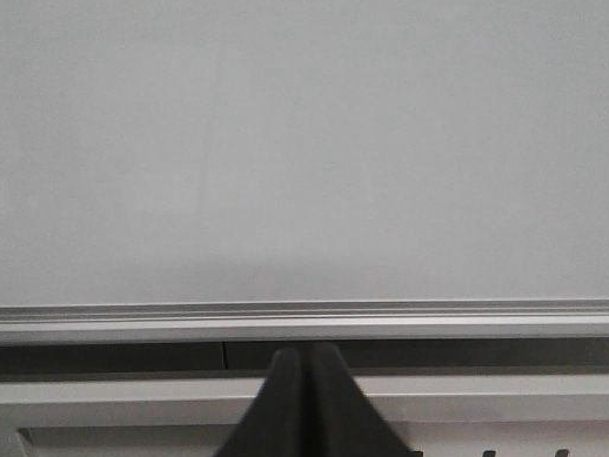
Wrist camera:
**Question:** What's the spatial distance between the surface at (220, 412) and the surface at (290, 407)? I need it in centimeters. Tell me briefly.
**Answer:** Somewhere around 21.3 cm.

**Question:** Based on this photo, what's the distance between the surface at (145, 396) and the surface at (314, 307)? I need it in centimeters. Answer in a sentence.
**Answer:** My estimate is 9.7 cm.

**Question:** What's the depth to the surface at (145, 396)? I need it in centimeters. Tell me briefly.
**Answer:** About 28.3 cm from the camera.

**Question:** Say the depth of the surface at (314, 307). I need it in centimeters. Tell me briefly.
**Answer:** Approximately 26.1 cm.

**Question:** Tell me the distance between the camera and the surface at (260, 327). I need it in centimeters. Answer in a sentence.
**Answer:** The camera is 26.0 cm from the surface at (260, 327).

